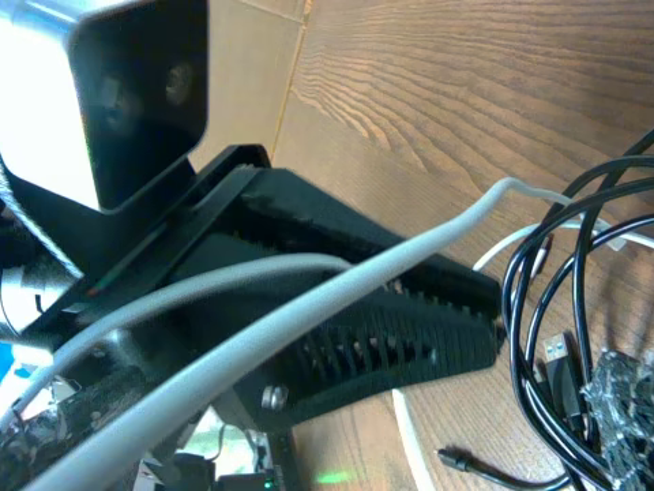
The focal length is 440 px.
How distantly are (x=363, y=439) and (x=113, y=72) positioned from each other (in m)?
0.376

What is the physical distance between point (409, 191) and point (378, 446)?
216 millimetres

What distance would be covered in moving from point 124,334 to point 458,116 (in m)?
0.291

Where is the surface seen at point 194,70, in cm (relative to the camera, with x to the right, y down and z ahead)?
(-3.1, -4.1, 10.5)

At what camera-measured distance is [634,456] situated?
76mm

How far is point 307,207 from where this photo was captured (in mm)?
129

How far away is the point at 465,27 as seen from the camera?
334 mm

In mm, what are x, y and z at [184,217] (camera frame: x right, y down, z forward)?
(-41, -8, 132)

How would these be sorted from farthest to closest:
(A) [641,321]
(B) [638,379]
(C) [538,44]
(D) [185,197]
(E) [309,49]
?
(E) [309,49], (C) [538,44], (A) [641,321], (D) [185,197], (B) [638,379]

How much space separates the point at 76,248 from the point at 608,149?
0.729 ft

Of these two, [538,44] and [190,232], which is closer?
[190,232]

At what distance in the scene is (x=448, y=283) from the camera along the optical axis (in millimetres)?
112

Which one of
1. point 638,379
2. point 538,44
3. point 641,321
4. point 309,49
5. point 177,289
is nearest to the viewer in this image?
point 638,379

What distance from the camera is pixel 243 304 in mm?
104

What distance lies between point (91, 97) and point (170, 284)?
0.046m

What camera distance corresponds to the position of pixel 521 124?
0.261 metres

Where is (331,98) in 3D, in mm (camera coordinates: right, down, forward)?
(8, -204, 617)

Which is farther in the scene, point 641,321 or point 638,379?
point 641,321

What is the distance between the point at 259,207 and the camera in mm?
129

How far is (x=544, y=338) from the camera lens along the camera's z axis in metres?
0.224

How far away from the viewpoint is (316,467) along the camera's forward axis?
1.563 feet

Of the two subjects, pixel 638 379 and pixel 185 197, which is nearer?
pixel 638 379

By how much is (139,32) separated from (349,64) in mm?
527
